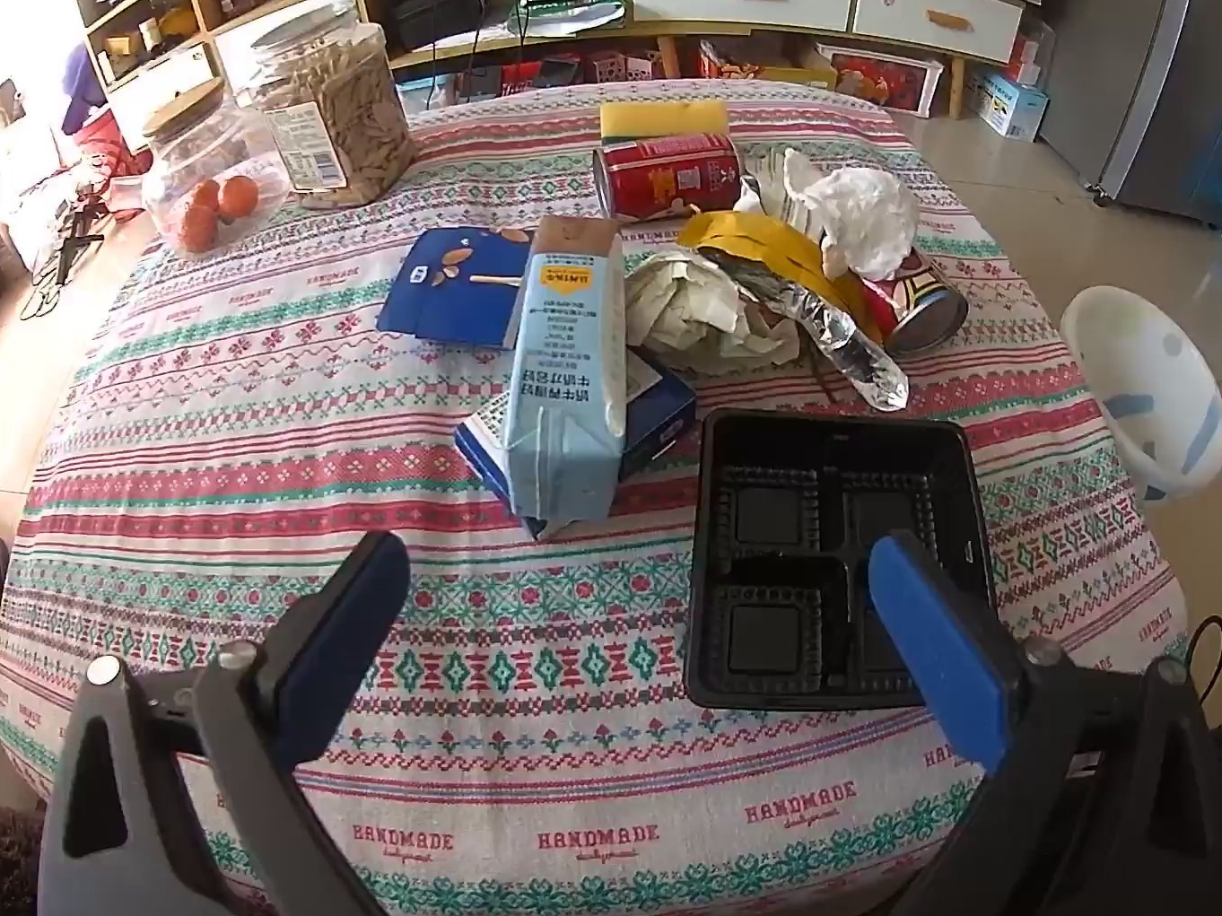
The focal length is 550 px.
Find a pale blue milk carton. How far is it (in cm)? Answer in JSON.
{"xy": [563, 437], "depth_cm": 16.3}
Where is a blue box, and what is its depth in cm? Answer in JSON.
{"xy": [659, 401], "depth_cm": 23.2}
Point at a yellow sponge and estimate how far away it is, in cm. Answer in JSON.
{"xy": [663, 117], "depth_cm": 33.8}
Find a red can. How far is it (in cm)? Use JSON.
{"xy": [668, 174], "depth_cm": 31.0}
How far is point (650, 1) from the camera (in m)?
0.909
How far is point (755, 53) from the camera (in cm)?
110.2
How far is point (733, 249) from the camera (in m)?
0.240
